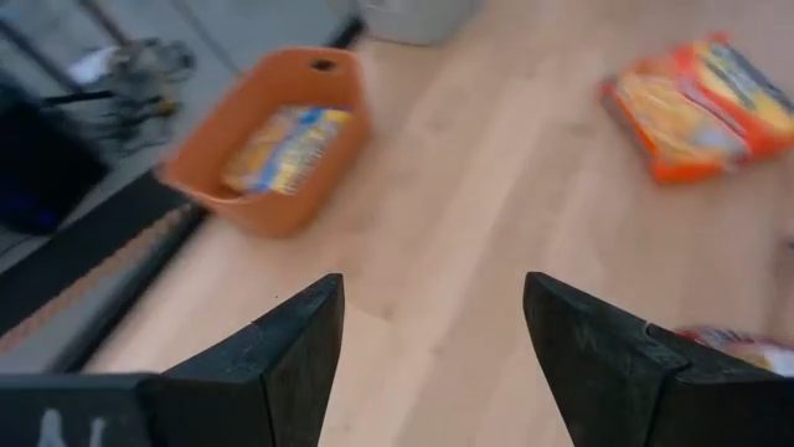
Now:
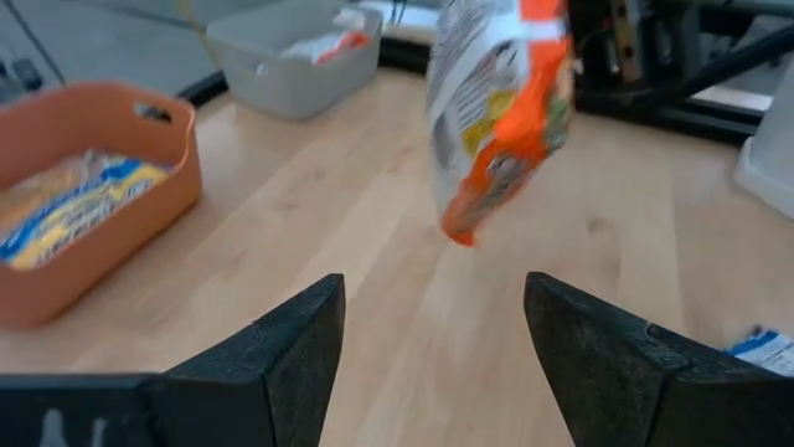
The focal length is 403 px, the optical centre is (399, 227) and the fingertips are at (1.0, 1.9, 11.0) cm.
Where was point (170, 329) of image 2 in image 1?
[376, 230]
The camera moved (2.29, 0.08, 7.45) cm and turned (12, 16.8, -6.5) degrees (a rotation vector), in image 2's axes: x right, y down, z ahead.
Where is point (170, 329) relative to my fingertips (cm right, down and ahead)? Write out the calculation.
Same point in image 1: (376, 230)
Lens distortion: small
Corrected for the turn = (376, 230) rotated by (-12, -16.8, 6.5) degrees = (244, 309)
Disparity in x = 244 - 170 = 74 px
Pixels from centre = 244 - 399 = -155 px
Depth = (focal length * move right - pixels from centre * move ahead) / disparity = (403 * 2.29 - (-155) * 7.45) / 74 = (922.87 - (-1154.75)) / 74 = 2077.62 / 74 = 28.1 cm
Right of the camera ≈ -16.2 cm
Down from the camera ≈ 7.2 cm
Offset = (right, down, depth) - fingertips = (-16.2, 7.2, 28.1) - (1.0, 1.9, 11.0) = (-17.2, 5.3, 17.1) cm
Between the fingers? no
